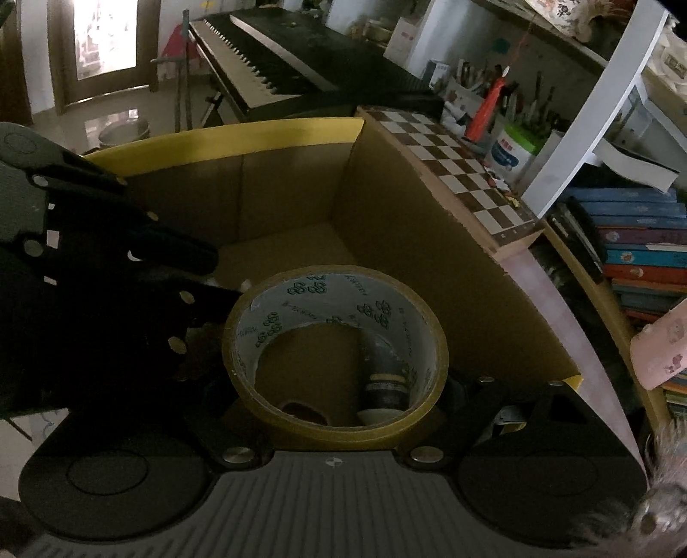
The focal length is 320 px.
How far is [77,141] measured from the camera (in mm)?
1323

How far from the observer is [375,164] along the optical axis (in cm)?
22.9

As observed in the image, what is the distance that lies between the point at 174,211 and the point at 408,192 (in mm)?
163

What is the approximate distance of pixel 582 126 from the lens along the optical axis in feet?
0.895

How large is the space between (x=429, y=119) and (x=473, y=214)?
0.777 ft

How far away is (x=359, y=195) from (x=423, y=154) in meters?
0.168

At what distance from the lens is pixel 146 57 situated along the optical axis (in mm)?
1576

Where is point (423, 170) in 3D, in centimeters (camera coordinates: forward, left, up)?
(35.4, -10.8, 13.7)

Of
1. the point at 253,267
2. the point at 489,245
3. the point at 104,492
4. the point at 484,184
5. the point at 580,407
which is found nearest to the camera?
the point at 104,492

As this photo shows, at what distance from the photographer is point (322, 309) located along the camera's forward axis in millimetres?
144

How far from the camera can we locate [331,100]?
43.1 cm

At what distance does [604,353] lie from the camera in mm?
346

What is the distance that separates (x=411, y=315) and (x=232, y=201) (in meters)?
0.163

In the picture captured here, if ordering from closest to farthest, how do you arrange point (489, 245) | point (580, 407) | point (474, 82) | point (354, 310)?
point (580, 407) → point (354, 310) → point (489, 245) → point (474, 82)

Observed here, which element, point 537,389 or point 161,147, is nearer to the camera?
point 537,389

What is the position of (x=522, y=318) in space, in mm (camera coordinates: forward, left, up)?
(157, -107, -19)

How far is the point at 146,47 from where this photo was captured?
1511mm

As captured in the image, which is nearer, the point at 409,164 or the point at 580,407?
the point at 580,407

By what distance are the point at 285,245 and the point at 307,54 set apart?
53.0 centimetres

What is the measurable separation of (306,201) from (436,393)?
21.0 centimetres

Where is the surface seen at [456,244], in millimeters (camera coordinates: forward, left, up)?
(187, -77, 26)

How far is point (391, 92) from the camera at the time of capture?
0.466 metres
